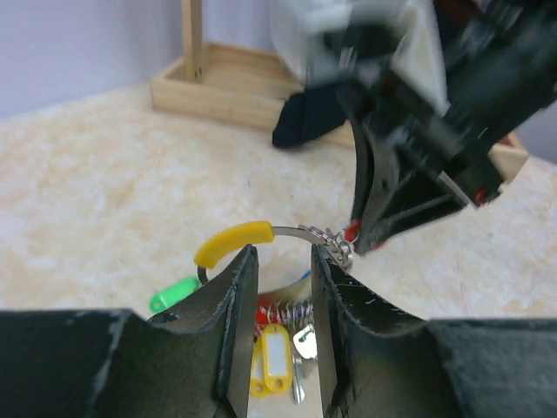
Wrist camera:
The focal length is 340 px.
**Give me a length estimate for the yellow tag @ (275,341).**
Around 5.1 cm

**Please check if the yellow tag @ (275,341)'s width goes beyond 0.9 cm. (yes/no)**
Yes

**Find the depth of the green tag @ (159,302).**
Around 28.7 cm

